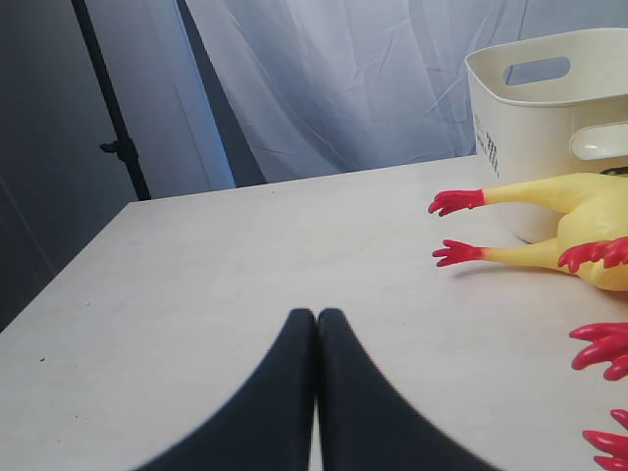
Input: how far away is pixel column 566, row 54 from pixel column 34, row 126
(Unit: cm) Format: JSON
Output: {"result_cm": 112.3}
Input: How far away from the viewer does pixel column 85, row 144 sit? (Unit: cm) Format: JSON
Output: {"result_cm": 115.9}
Input: Find which of pixel column 34, row 126 and pixel column 19, row 280 lies farther from the camera. Format: JSON
Output: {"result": "pixel column 19, row 280"}
Input: I need the actual distance from pixel column 85, row 144 to pixel column 177, row 119, not the on-screen one. (Unit: cm) Format: JSON
Output: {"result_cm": 25.3}
Input: Could you figure out which of pixel column 530, row 45 and pixel column 177, row 119 is farther away? Format: JSON
Output: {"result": "pixel column 177, row 119"}
Input: How far off is pixel column 566, row 54 from whoever took this picture? (Unit: cm) Format: JSON
Output: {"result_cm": 58.5}
Input: What's the camera's distance to pixel column 174, row 110? (Unit: cm) Format: JSON
Output: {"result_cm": 107.3}
